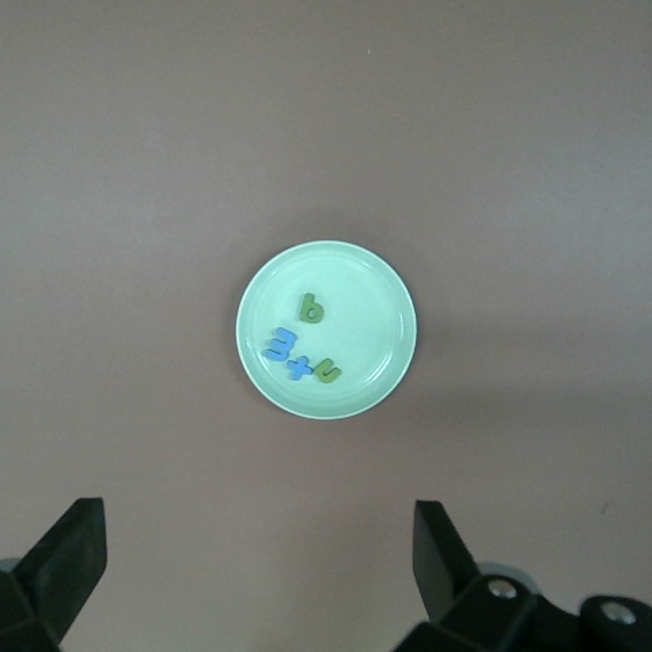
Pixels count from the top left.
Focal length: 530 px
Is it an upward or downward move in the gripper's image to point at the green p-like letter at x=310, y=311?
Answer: Up
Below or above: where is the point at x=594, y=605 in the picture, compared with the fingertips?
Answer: Below
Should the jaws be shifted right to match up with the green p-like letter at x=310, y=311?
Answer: Yes
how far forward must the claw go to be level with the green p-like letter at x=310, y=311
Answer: Around 17.5 in
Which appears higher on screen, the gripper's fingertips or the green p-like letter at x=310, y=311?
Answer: The green p-like letter at x=310, y=311
